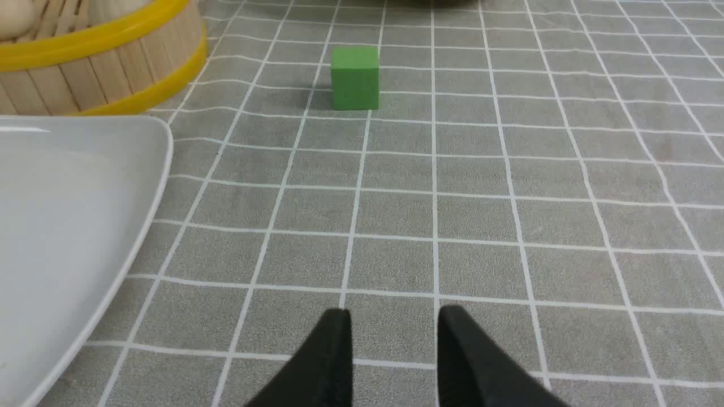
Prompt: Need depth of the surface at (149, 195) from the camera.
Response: 288 mm from the camera.

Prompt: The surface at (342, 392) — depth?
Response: Roughly 97 mm from the viewpoint.

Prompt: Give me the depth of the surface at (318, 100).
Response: 386 mm, roughly.

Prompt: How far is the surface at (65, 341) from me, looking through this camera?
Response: It's 229 mm away.

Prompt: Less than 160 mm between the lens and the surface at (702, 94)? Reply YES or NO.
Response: NO.

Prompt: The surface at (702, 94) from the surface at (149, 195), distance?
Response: Roughly 395 mm in a straight line.

